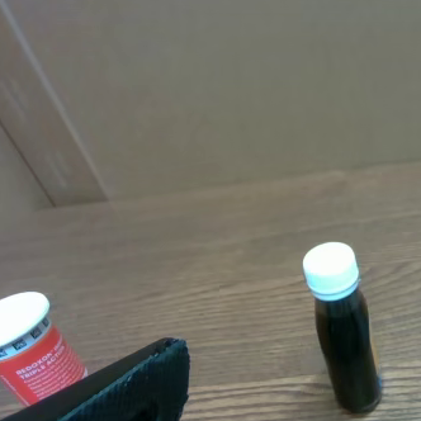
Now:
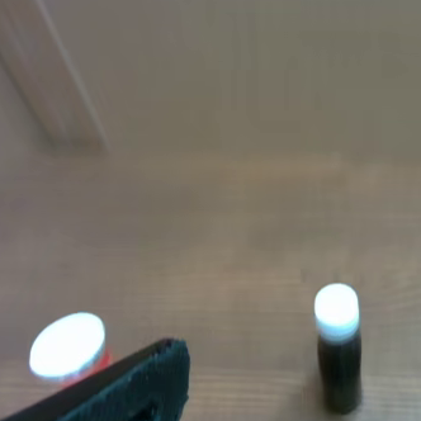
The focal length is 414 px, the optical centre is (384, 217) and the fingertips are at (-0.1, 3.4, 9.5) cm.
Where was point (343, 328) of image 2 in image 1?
[340, 283]
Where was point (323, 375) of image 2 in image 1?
[330, 364]
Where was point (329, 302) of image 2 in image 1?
[320, 259]
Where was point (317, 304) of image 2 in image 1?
[307, 264]
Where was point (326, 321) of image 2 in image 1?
[318, 276]
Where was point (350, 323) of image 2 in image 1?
[347, 276]
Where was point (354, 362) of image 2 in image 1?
[360, 331]
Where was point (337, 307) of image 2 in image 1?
[330, 262]
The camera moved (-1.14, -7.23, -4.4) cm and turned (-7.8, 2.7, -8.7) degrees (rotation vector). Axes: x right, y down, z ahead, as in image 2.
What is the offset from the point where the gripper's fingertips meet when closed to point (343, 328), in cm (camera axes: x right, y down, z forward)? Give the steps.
Same point in image 1: (340, 283)
Lens distortion: small
With the camera's turn undone = (340, 283) rotated by (7.8, -2.7, 8.7) degrees = (316, 218)
Disparity in y = 218 - 328 = -110 px
Pixels from centre = 218 - 217 = 1 px
Depth = (focal length · move down - pixels from centre · move ahead) / disparity = (414 · (-7.23) - 1 · (-4.4)) / (-110) = (-2993.22 - (-4.4)) / (-110) = -2988.82 / (-110) = 27.2 cm
Right of the camera = (x - centre x) · depth / focal length = (343 - 384) · 27.2 / 414 = -2.7 cm
Down from the camera = (y - centre y) · depth / focal length = (328 - 217) · 27.2 / 414 = 7.3 cm
From the fingertips = (right, down, depth) - fingertips = (-2.7, 7.3, 27.2) - (-0.1, 3.4, 9.5) = (-2.6, 3.9, 17.7) cm
Is that point where the fingertips would close? no
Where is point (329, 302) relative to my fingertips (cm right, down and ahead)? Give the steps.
Same point in image 1: (320, 259)
Lens distortion: small
With the camera's turn undone = (320, 259) rotated by (7.8, -2.7, 8.7) degrees = (299, 191)
Disparity in y = 191 - 302 = -111 px
Pixels from centre = 191 - 217 = -26 px
Depth = (focal length · move down - pixels from centre · move ahead) / disparity = (414 · (-7.23) - (-26) · (-4.4)) / (-111) = (-2993.22 - 114.4) / (-111) = -3107.62 / (-111) = 28.0 cm
Right of the camera = (x - centre x) · depth / focal length = (329 - 384) · 28.0 / 414 = -3.7 cm
Down from the camera = (y - centre y) · depth / focal length = (302 - 217) · 28.0 / 414 = 5.7 cm
From the fingertips = (right, down, depth) - fingertips = (-3.7, 5.7, 28.0) - (-0.1, 3.4, 9.5) = (-3.6, 2.3, 18.5) cm
Is that point where the fingertips would close? no
